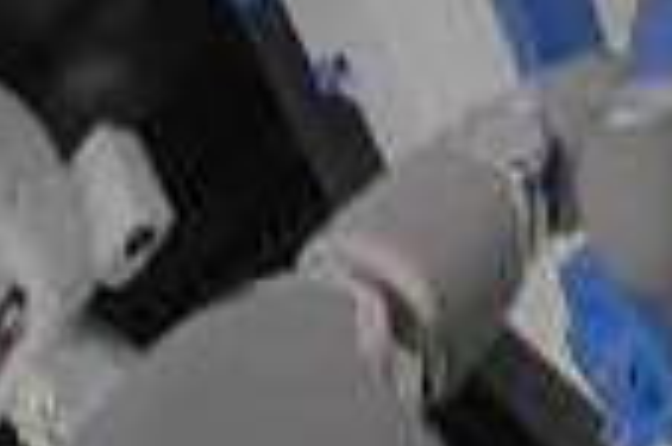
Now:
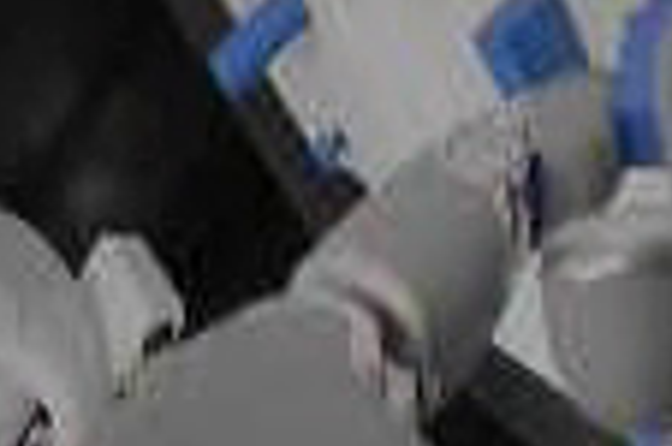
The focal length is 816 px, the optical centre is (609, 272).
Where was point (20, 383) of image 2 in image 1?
out of view
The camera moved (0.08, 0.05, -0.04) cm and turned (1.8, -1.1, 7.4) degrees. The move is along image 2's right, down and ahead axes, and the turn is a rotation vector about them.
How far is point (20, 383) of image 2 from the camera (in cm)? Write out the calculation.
Same point in image 1: out of view, so can't triangulate
Estimated depth: about 29.3 cm
